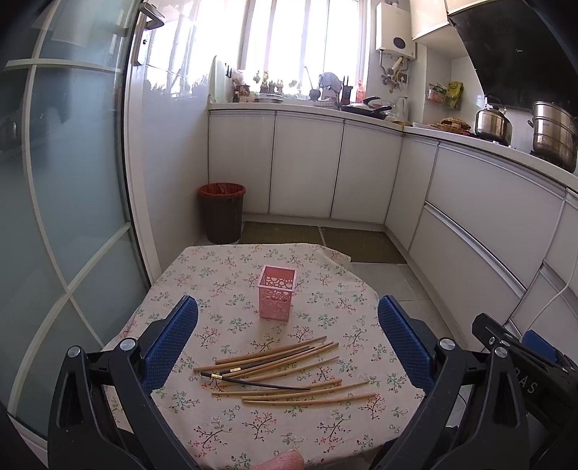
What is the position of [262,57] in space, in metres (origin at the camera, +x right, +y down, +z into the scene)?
(-0.223, -1.522, 1.438)

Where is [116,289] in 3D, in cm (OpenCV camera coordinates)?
(-40.1, 12.4, 39.4)

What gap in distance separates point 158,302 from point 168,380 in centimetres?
22.2

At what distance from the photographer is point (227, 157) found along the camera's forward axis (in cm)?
124.3

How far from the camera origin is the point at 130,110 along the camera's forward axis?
341mm

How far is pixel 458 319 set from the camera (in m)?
0.66

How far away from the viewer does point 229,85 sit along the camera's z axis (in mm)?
1350

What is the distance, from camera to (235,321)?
0.46m

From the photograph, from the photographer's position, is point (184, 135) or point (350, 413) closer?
point (350, 413)

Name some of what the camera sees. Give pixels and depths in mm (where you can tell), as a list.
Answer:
- bamboo chopsticks (289, 372): 360 mm
- pink perforated holder (276, 297): 443 mm
- desk (224, 427)

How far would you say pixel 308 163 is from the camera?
1.27 meters

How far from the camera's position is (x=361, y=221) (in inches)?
57.69

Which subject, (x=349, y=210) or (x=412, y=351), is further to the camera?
(x=349, y=210)

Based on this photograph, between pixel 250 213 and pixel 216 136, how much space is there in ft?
1.78

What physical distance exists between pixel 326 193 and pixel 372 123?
1.738 ft

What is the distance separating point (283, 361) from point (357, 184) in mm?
1189

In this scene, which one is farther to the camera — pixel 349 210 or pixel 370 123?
pixel 349 210

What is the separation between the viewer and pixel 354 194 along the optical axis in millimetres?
1364
